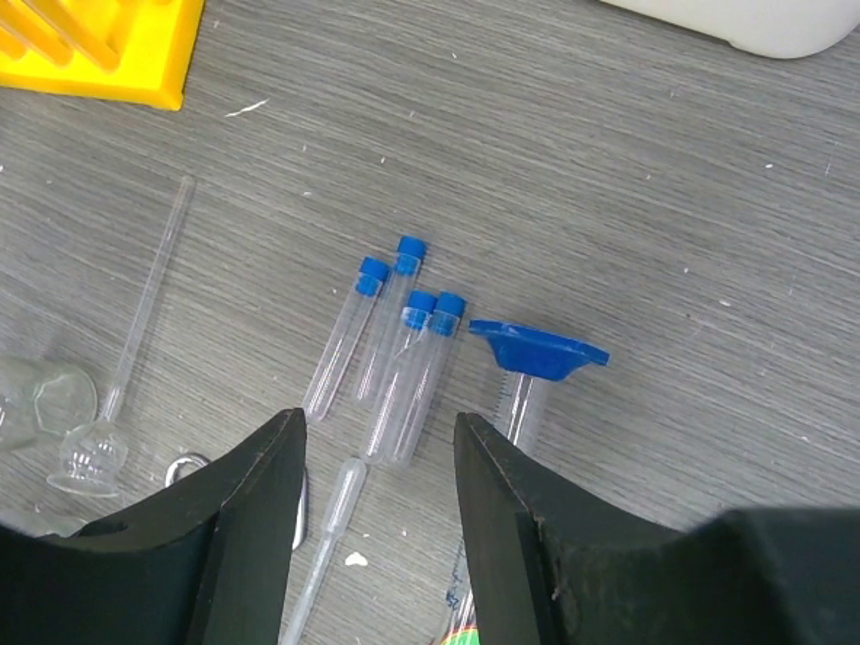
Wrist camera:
To centre the yellow rack located at [108, 50] in the shot, which way should the camera pan, left or right? left
If you pull the yellow rack located at [108, 50] toward the centre of the photo, on which side of it are you, right or left? right
If this image were a map with north pointing up, which of the blue-capped test tube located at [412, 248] or the plastic pipette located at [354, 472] would lie further north? the blue-capped test tube
